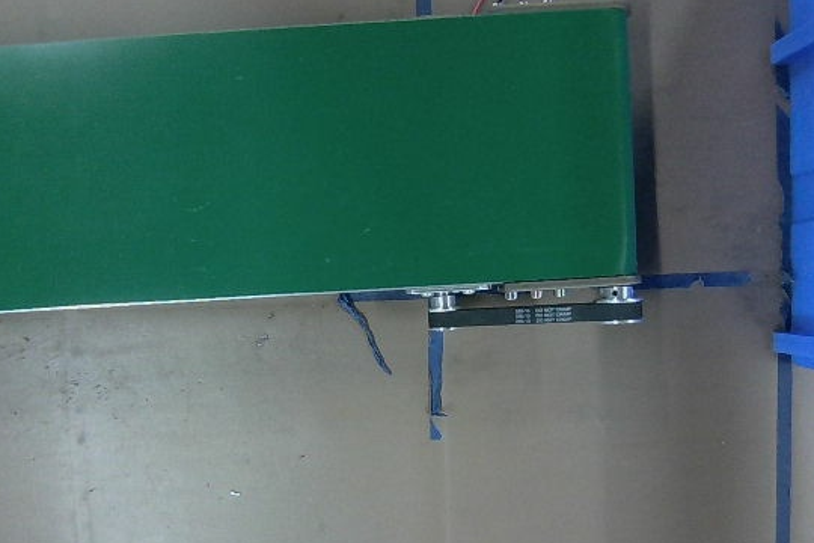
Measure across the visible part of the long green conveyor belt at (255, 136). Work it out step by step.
Actual size ≈ 14.8 cm
Edge pixels: (250, 31), (265, 294)
Size in pixels = sqrt((265 - 250)^2 + (294 - 31)^2) = 263 px
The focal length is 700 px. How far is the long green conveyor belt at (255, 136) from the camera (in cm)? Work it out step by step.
Distance from the camera = focal length * actual size / size in pixels = 700 * 14.8 / 263 = 39.4 cm
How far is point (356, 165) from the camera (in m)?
0.398
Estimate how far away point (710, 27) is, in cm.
46.2
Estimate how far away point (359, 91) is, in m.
0.396
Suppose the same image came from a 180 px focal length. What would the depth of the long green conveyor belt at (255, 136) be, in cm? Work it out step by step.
Distance from the camera = focal length * actual size / size in pixels = 180 * 14.8 / 263 = 10.1 cm
